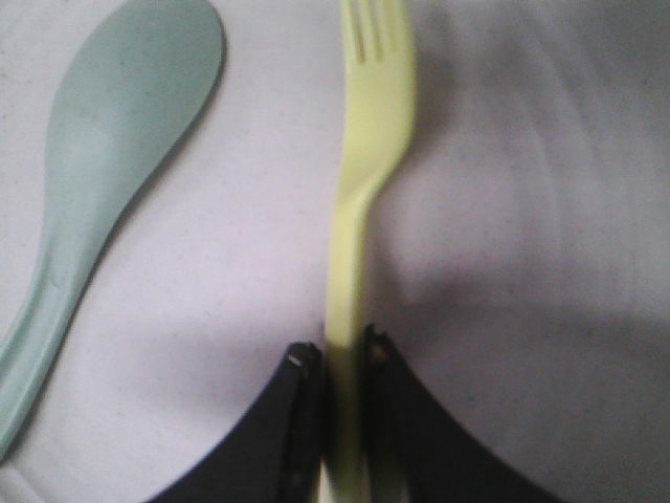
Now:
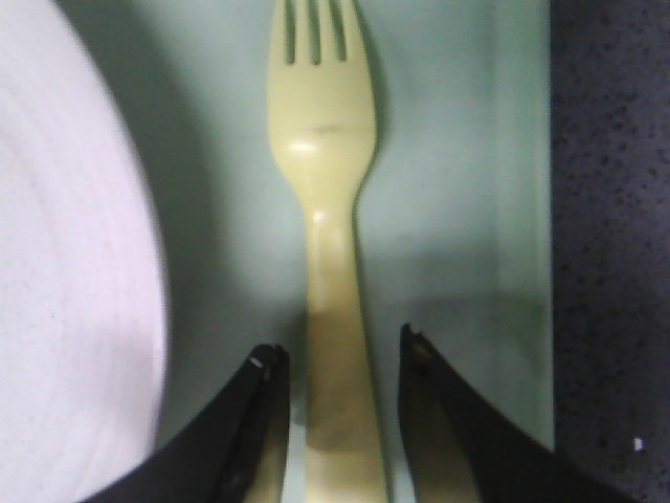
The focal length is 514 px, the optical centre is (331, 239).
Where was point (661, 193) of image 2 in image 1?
out of view
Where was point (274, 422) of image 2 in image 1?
on the gripper
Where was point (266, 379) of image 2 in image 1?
on the gripper
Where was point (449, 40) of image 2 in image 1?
out of view
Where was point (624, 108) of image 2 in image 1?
out of view
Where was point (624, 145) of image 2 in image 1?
out of view
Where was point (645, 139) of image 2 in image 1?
out of view
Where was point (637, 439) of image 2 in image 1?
out of view
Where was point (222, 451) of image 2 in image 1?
on the gripper
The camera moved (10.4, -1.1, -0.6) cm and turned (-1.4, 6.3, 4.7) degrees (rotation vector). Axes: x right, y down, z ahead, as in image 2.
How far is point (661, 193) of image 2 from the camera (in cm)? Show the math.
Match in image 1: out of view, so can't triangulate
Estimated depth ≈ 12.7 cm
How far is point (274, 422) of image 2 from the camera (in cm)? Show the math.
Match in image 1: it moves with the camera, so can't triangulate
Estimated depth ≈ 9.7 cm
